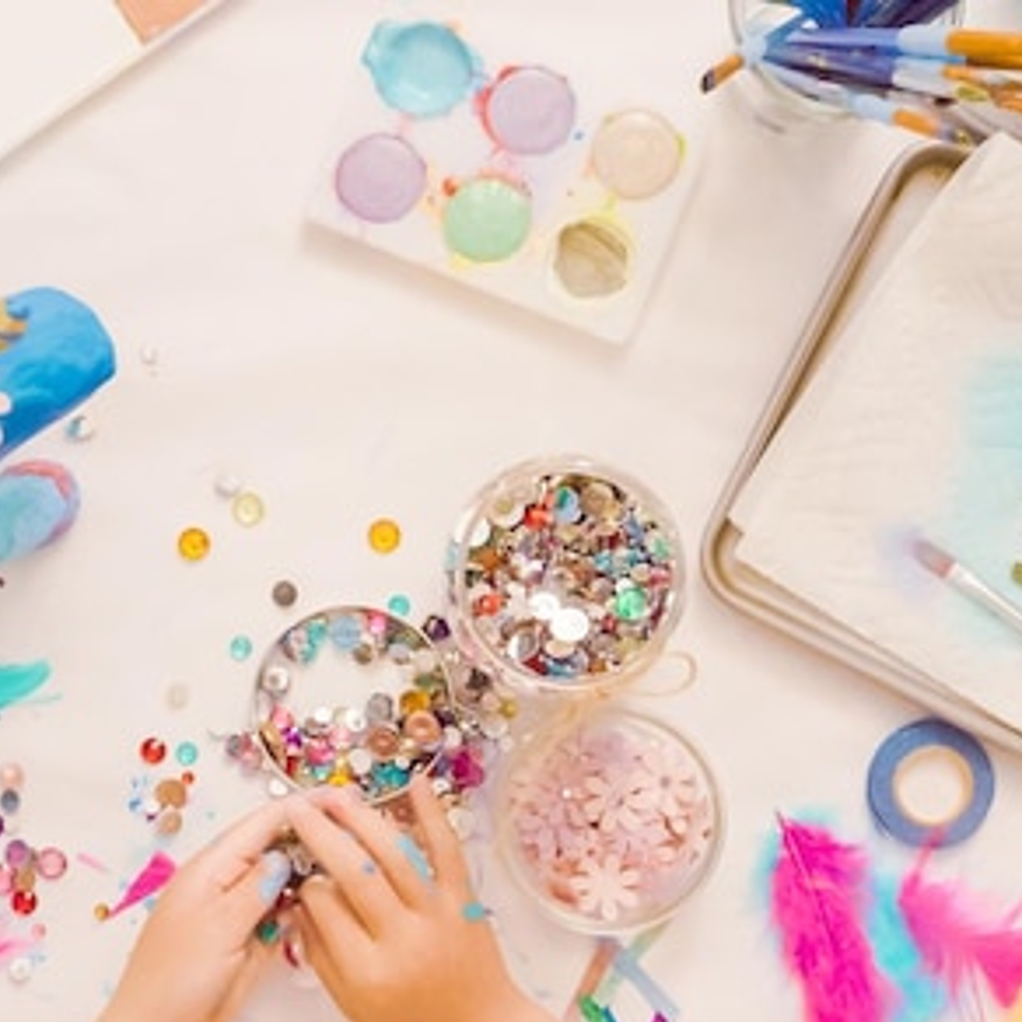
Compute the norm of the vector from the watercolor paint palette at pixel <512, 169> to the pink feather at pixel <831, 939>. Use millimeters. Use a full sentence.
The real-world distance between the watercolor paint palette at pixel <512, 169> and the pink feather at pixel <831, 939> is approximately 299 millimeters.
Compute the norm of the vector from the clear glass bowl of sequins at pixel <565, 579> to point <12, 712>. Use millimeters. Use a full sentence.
The real-world distance between the clear glass bowl of sequins at pixel <565, 579> and point <12, 712> is approximately 207 millimeters.
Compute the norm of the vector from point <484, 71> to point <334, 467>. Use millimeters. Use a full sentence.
The real-world distance between point <484, 71> and point <334, 467> is approximately 152 millimeters.
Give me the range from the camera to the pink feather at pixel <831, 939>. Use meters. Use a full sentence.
The distance between the lens and the pink feather at pixel <831, 939> is 1.041 meters.
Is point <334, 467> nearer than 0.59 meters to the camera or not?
no
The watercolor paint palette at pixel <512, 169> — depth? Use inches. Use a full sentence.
From where the picture was taken, the watercolor paint palette at pixel <512, 169> is about 41.2 inches away.
